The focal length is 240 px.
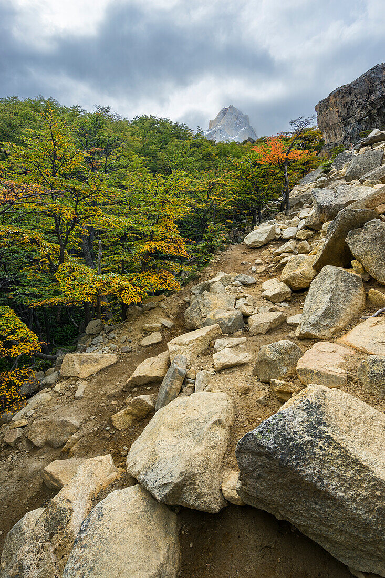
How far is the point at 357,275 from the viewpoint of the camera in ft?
16.4

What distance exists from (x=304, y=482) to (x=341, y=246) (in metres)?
5.21

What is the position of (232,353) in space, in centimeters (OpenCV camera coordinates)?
(95, 152, 558)

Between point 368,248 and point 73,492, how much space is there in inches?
276

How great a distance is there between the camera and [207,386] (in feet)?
16.1

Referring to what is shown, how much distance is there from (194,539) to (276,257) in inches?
357

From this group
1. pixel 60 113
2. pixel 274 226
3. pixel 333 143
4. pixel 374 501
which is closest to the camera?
pixel 374 501

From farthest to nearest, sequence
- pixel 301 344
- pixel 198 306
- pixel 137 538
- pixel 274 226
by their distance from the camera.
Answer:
pixel 274 226, pixel 198 306, pixel 301 344, pixel 137 538

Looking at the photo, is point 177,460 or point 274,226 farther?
point 274,226

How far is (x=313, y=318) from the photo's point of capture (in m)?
4.78

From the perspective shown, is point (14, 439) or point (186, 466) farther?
point (14, 439)

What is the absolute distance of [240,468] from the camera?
2.64 meters

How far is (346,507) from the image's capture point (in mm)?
2168

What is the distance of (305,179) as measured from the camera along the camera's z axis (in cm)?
2061

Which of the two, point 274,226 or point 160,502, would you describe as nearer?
point 160,502

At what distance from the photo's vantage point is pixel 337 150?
78.3ft

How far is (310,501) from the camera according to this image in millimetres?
2340

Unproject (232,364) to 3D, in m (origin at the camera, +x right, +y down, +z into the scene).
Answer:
(0.87, 1.66, 5.19)

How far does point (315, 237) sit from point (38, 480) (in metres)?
10.9

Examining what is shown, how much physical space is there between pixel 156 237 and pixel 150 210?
1.10 meters

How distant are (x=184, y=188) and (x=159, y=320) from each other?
259 inches

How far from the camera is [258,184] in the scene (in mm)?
16031

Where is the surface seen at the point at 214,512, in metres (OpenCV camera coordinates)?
(0.27, 2.76, 2.92)
